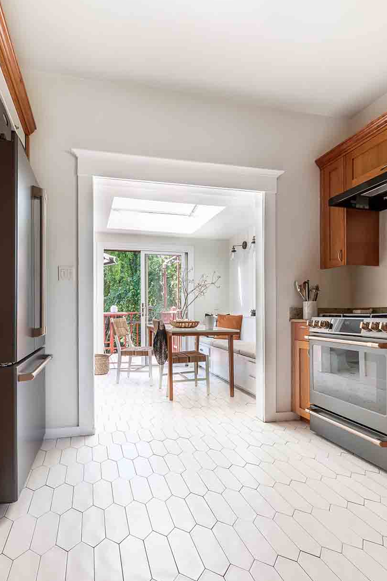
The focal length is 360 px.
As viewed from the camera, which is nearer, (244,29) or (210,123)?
(244,29)

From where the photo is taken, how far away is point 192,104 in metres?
2.90

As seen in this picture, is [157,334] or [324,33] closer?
[324,33]

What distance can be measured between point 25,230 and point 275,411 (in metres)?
2.34

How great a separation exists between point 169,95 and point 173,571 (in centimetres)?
296

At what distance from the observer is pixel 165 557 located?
1368 millimetres

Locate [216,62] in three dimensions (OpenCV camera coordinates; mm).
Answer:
(157, -1557, 2522)

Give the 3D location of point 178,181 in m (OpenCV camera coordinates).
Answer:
(-0.12, -0.86, 2.88)

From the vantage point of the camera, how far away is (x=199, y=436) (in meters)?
2.64

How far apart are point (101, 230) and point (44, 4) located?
12.9ft

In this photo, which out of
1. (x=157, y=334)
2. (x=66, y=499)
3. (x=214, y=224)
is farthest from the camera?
(x=214, y=224)

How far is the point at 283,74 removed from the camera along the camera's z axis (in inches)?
105

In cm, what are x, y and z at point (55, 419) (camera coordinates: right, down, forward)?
(-100, 94, 259)

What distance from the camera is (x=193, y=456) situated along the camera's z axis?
230 cm

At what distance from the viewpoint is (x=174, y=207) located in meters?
4.81

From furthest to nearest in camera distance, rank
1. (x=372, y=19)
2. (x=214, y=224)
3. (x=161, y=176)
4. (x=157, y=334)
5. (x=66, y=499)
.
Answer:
1. (x=214, y=224)
2. (x=157, y=334)
3. (x=161, y=176)
4. (x=372, y=19)
5. (x=66, y=499)

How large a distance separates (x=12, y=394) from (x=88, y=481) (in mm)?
705

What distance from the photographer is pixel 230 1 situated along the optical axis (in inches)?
79.6

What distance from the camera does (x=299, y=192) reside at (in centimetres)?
317

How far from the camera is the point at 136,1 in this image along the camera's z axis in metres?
2.01

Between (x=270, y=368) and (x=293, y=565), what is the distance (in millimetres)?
1769

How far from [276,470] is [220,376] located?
2684 mm

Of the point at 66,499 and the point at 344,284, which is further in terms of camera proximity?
the point at 344,284
